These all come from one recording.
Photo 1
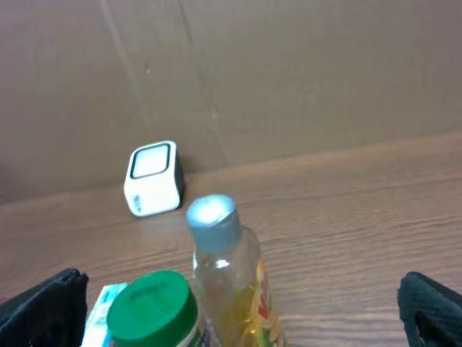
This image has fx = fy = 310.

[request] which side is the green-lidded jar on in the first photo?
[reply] left
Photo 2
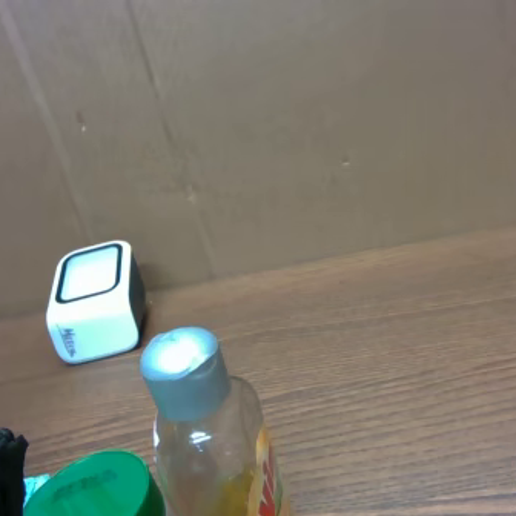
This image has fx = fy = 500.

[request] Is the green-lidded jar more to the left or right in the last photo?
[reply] left
